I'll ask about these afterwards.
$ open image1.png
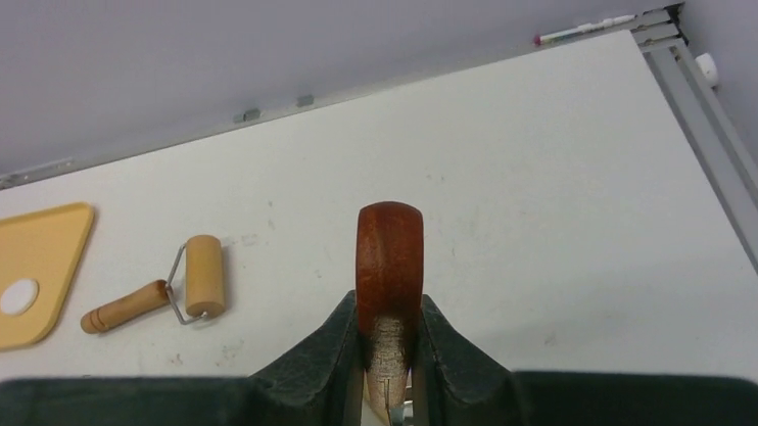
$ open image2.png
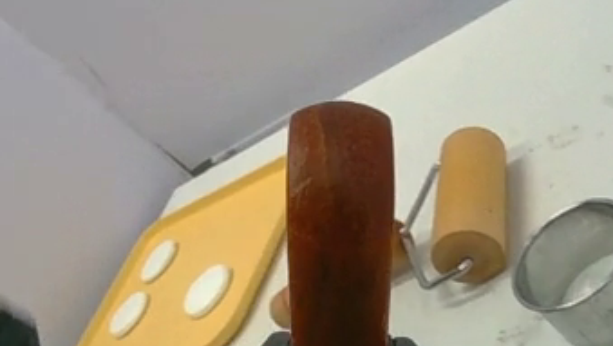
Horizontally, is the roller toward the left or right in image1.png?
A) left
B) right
A
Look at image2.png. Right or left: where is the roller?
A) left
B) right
B
